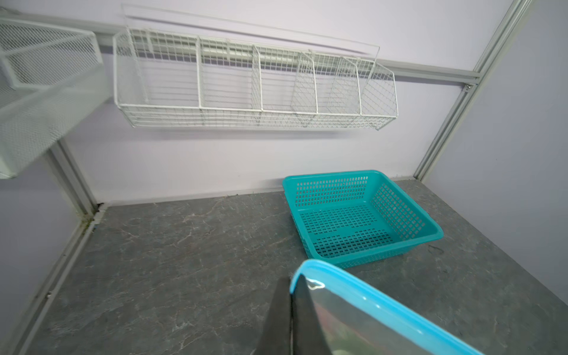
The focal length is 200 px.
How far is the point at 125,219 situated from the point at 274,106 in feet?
1.553

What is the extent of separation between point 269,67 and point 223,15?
0.432 feet

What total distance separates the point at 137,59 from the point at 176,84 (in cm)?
7.6

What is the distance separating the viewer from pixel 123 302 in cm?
37.4

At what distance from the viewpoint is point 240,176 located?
25.56 inches

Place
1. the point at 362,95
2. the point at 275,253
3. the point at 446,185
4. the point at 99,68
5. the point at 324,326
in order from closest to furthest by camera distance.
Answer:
the point at 324,326
the point at 99,68
the point at 275,253
the point at 362,95
the point at 446,185

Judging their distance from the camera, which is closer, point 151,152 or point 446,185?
point 151,152

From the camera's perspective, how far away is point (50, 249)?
43.6 centimetres

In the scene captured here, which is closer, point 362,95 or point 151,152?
point 151,152

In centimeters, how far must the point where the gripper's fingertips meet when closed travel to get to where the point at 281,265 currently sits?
40.8

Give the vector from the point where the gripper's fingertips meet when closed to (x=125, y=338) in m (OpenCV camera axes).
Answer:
(-0.271, 0.206, 0.241)

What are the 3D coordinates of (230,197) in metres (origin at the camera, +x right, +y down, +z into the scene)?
(-0.176, 0.067, 0.621)

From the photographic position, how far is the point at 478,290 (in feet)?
1.621

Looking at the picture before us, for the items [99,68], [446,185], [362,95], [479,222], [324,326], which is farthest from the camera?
[446,185]

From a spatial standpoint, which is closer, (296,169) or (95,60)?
(95,60)

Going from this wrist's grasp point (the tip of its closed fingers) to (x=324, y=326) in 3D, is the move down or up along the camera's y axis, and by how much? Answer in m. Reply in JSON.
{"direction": "down", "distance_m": 0.019}

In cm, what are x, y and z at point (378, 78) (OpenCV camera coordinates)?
(25.9, -25.6, 56.8)

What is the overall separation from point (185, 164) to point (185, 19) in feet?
1.073

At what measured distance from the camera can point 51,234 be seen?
439mm

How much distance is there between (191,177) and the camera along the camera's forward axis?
1.963 ft

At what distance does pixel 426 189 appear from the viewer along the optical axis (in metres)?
0.813

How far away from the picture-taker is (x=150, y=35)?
1.222 ft

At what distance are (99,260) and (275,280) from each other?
381mm

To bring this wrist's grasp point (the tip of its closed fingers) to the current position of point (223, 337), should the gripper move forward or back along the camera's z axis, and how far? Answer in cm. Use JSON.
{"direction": "forward", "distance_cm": 26.0}

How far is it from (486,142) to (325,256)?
26.57 inches

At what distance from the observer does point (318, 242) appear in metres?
0.534

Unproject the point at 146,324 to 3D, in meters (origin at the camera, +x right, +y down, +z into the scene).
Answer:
(-0.250, 0.248, 0.353)
